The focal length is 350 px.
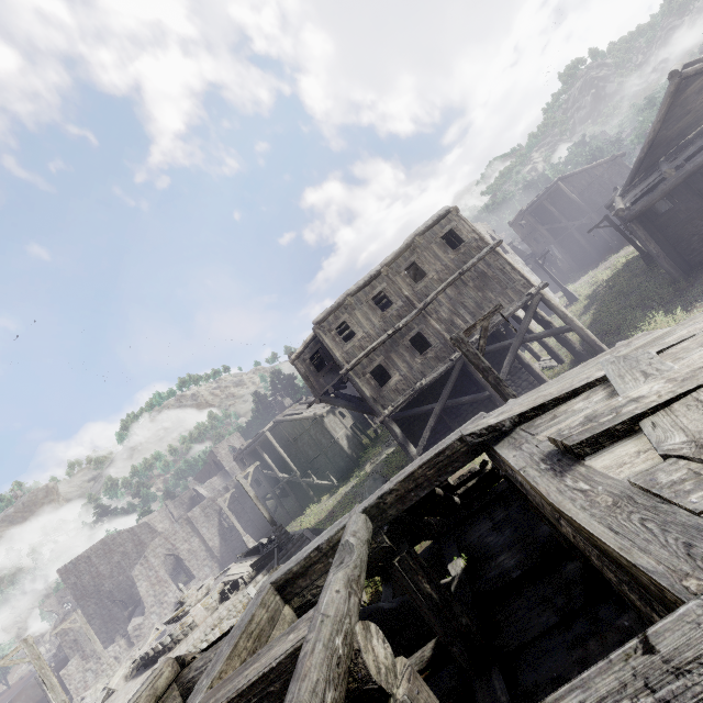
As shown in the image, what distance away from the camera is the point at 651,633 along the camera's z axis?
1.26 metres

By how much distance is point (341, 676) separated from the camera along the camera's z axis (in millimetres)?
2789

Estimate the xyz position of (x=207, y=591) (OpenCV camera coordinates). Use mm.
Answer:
(-8334, 13848, 20281)

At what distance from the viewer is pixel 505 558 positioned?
24.2ft

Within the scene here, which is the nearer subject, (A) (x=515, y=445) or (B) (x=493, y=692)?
(A) (x=515, y=445)

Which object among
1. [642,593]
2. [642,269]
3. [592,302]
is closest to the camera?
[642,593]

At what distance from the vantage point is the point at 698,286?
623 inches

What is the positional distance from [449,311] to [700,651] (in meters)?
16.1

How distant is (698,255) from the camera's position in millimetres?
17906

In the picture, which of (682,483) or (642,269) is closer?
(682,483)

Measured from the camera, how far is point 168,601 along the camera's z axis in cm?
3553

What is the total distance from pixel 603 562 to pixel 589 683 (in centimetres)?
128

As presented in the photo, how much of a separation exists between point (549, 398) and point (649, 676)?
3194 mm

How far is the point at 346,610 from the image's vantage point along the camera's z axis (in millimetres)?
3479

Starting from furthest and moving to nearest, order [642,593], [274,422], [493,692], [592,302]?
[274,422]
[592,302]
[493,692]
[642,593]

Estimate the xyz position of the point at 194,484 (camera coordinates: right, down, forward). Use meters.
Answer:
(-29.70, 25.32, 66.69)

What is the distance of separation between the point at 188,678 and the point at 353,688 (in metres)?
4.73

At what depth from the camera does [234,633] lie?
4.84m

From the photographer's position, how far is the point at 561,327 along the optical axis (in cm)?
1600

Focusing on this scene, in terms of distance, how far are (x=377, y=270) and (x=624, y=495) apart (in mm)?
16109

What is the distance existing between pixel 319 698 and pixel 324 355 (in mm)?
17279

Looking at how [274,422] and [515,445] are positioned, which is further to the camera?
[274,422]

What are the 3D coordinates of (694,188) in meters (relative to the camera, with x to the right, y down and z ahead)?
(16.51, -7.85, 16.91)
